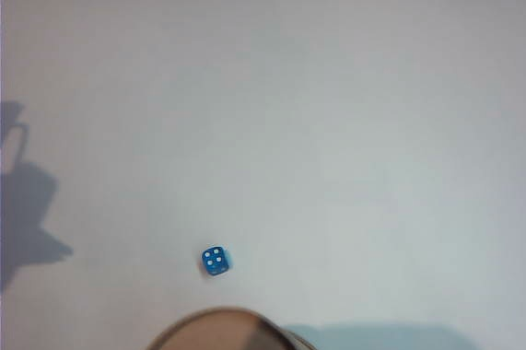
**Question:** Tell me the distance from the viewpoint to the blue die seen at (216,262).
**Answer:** Close to 21.8 centimeters.

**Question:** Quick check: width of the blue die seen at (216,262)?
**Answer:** It's about 1.2 centimeters across.

